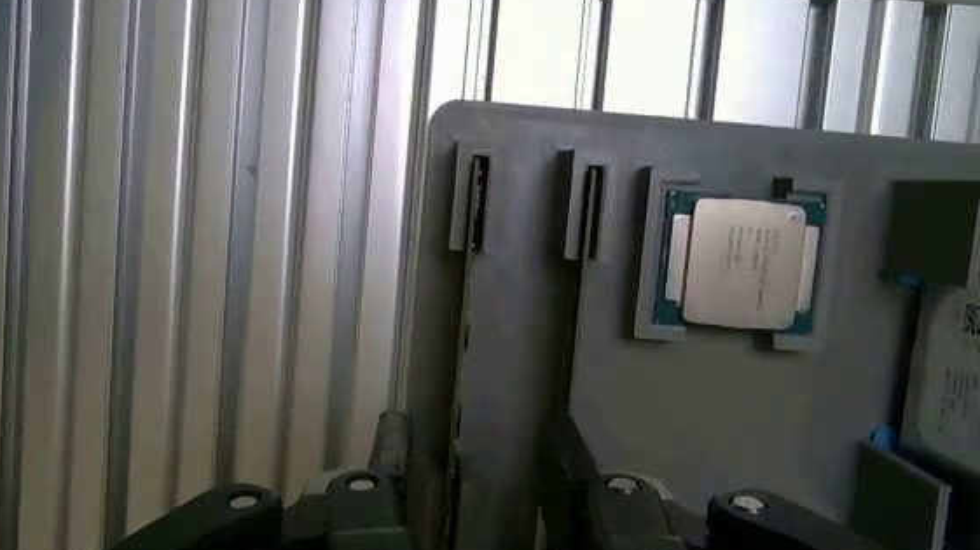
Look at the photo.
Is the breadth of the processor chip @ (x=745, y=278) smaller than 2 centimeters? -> Nope.
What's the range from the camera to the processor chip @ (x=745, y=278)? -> Around 22.5 centimeters.
